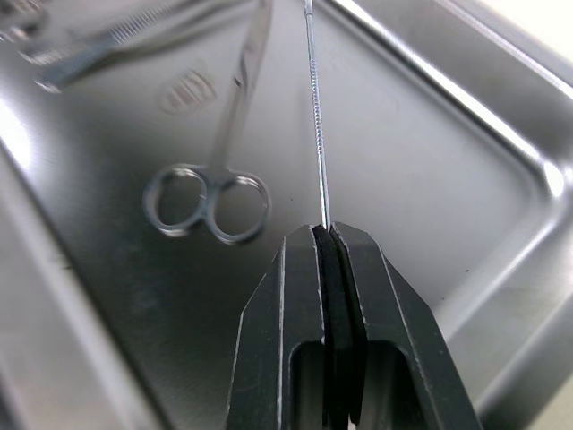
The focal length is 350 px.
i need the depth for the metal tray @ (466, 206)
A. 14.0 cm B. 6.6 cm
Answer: A.
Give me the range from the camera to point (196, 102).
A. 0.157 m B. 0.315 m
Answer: A.
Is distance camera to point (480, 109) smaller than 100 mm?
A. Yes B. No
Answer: B.
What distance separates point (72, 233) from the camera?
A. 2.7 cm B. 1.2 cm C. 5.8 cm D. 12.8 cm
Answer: D.
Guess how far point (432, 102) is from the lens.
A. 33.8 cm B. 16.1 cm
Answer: B.
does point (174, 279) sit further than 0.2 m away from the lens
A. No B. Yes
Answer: A.
